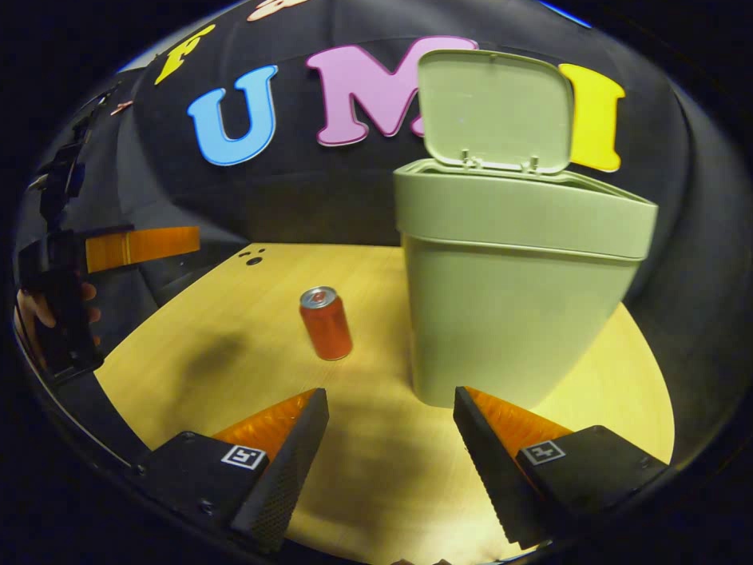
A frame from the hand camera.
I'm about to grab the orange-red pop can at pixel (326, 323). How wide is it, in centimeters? The orange-red pop can at pixel (326, 323): about 6.0 cm.
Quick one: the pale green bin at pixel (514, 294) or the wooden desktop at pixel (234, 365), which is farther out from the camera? The wooden desktop is the farther one.
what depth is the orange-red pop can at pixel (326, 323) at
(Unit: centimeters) About 33.8 cm.
